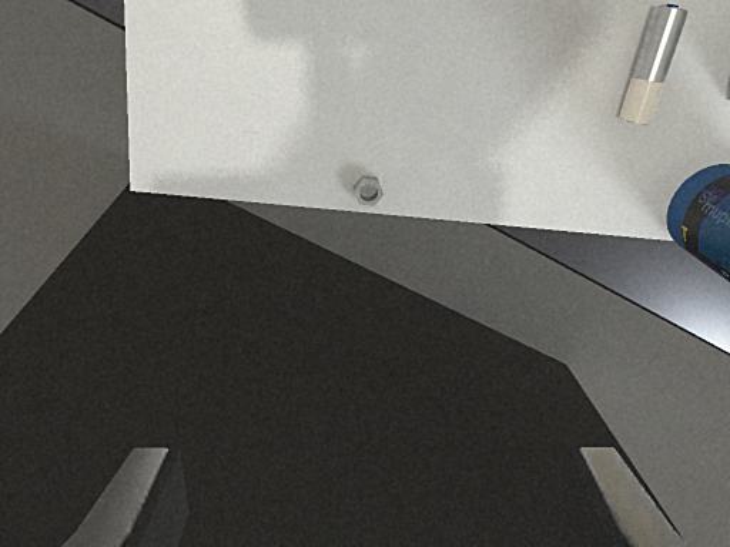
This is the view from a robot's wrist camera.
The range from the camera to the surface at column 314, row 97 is 28.5 cm.
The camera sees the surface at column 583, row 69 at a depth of 29.0 cm.
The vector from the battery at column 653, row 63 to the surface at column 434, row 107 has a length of 9.9 cm.
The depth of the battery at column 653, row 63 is 27.8 cm.
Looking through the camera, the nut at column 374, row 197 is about 30.4 cm away.
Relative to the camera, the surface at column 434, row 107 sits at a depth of 29.2 cm.
